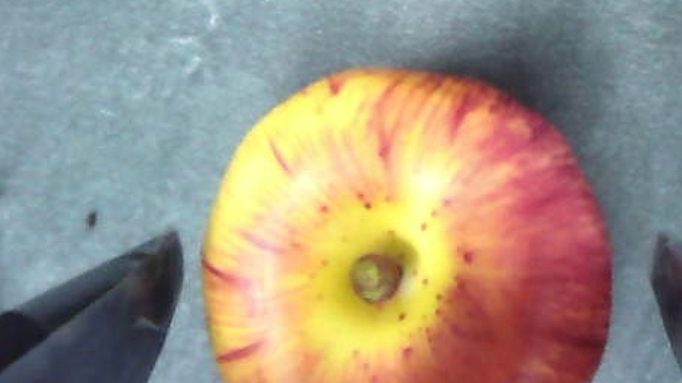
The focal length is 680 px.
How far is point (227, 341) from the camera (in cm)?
10.4
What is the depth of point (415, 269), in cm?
10.3
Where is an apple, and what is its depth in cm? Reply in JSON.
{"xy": [406, 258], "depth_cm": 10.3}
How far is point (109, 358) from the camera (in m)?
0.10
